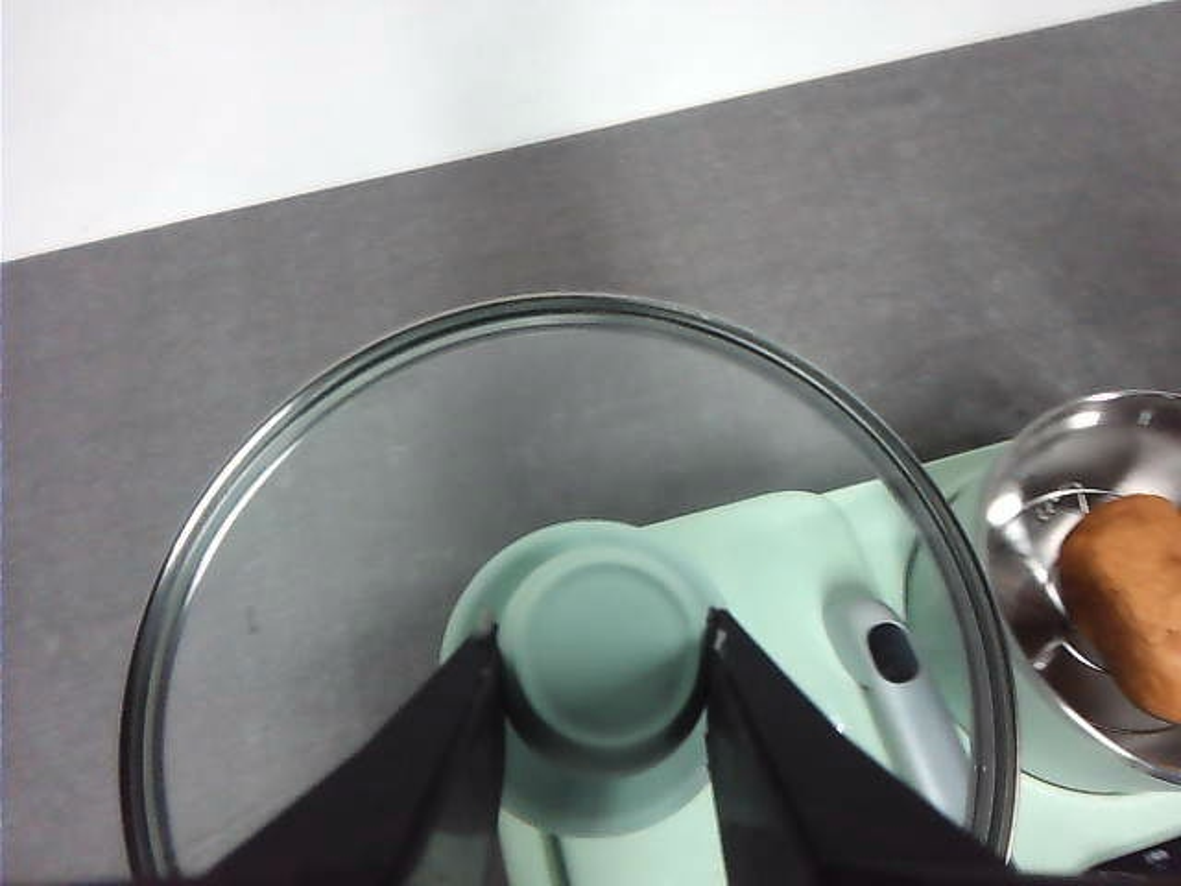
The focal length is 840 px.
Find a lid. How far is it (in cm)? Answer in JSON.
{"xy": [499, 425], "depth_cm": 49.7}
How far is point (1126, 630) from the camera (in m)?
0.33
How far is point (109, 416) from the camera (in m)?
0.51
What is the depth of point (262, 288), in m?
0.54
